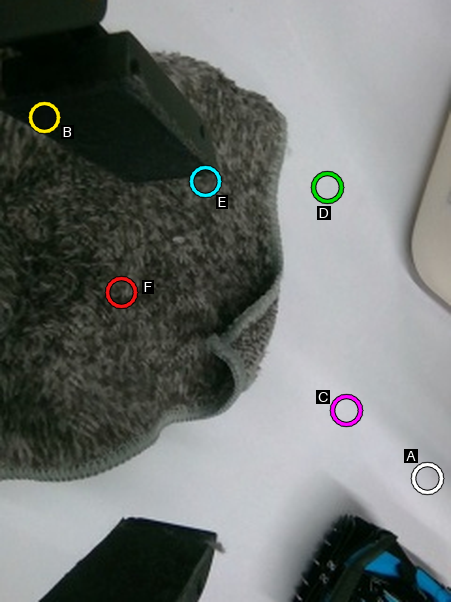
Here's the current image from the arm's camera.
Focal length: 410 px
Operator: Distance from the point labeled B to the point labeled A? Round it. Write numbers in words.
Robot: Twenty-nine centimetres.
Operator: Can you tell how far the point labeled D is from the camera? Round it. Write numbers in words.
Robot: Twenty-two centimetres.
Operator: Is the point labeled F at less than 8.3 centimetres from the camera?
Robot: Nope.
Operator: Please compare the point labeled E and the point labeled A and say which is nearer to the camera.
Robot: The point labeled E.
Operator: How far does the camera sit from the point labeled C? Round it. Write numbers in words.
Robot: Twenty-three centimetres.
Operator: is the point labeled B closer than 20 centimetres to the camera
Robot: Yep.
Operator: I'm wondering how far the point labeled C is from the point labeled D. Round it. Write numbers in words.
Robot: Twelve centimetres.
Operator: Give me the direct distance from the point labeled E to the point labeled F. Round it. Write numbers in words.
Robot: Six centimetres.
